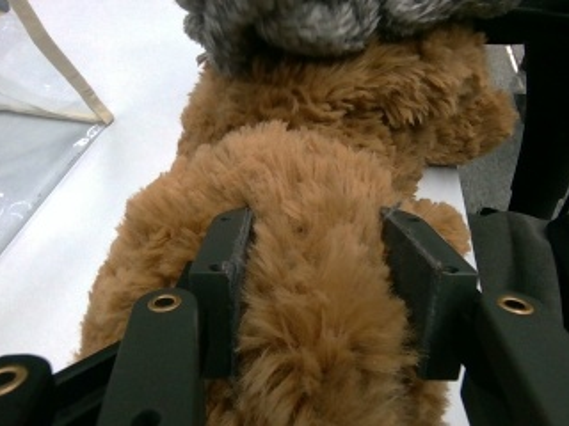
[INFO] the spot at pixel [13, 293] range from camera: 22.3 centimeters.
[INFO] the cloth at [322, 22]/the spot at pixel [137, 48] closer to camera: The cloth at [322, 22].
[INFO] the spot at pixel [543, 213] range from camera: 50.3 centimeters.
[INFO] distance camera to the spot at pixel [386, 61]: 16.6 centimeters.
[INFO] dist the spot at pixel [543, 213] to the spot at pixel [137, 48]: 52.8 centimeters.
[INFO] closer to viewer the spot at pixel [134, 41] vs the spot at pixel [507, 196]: The spot at pixel [134, 41].
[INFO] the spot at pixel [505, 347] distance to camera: 5.8 centimeters.
